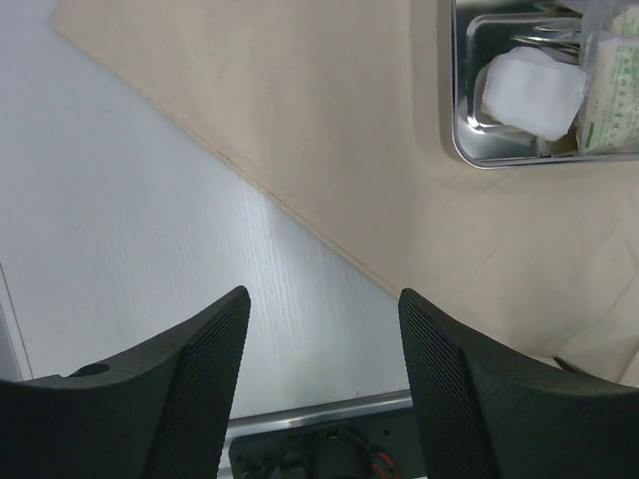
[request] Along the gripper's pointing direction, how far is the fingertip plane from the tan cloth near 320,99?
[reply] 22.1 cm along the approach axis.
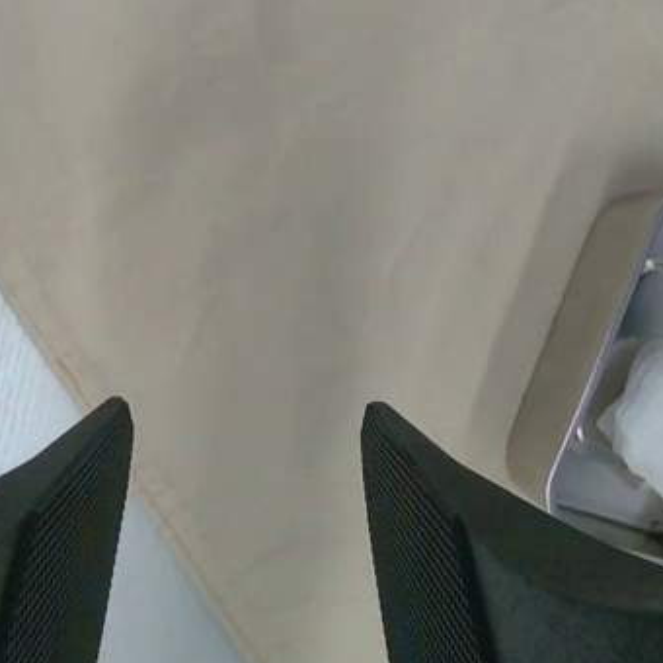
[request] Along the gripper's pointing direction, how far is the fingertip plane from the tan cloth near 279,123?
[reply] 16.8 cm along the approach axis.
